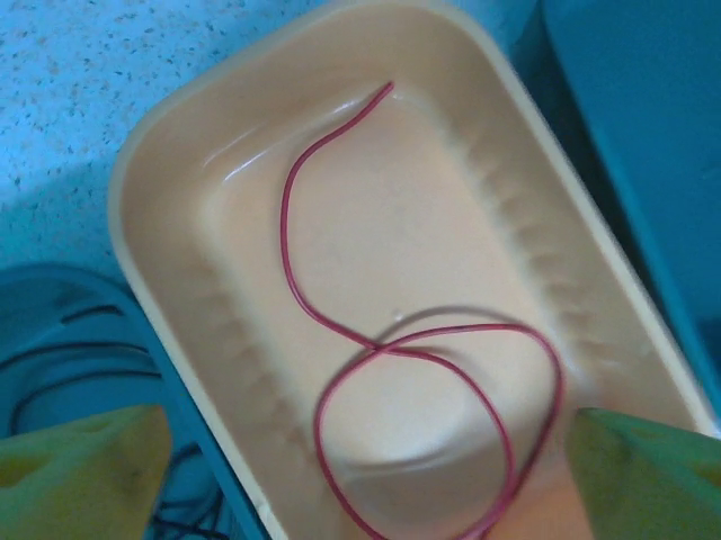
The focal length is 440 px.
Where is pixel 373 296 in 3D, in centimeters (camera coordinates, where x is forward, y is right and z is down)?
(22.4, 0.7, 1.4)

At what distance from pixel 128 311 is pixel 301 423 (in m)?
0.101

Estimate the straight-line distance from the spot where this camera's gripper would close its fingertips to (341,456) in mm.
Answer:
144

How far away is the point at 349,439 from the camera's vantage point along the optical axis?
0.733 feet

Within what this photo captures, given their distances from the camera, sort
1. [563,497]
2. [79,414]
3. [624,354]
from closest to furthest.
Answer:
[624,354]
[563,497]
[79,414]

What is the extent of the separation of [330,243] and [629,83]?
17.2cm

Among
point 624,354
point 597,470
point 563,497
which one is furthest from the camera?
point 563,497

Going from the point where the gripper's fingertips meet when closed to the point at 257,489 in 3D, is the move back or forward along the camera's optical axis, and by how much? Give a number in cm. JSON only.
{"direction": "forward", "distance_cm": 7.0}

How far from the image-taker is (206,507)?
225 millimetres

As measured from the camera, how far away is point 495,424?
22.1 centimetres

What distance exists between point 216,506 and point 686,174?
292mm

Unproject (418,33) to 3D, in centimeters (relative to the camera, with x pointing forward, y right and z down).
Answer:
(17.6, 2.3, -9.5)

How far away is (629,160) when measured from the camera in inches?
8.68

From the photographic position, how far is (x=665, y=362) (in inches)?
6.23

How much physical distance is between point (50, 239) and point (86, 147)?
0.173 ft

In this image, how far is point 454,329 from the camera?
0.217 metres

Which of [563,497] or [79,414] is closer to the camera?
[563,497]

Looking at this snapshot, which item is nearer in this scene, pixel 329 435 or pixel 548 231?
pixel 548 231

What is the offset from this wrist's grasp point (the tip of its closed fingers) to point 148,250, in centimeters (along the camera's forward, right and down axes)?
(8.1, -8.6, -4.2)

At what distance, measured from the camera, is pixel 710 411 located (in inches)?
6.20

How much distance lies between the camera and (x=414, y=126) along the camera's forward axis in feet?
0.729

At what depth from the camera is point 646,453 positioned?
6.9cm

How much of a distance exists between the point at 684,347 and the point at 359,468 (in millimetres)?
153

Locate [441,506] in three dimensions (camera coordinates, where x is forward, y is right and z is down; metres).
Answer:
(0.220, 0.041, 0.120)

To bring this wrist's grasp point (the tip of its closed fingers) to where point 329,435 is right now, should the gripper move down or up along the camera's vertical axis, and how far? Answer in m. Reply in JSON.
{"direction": "down", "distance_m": 0.051}

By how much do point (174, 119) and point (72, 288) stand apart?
0.294 feet
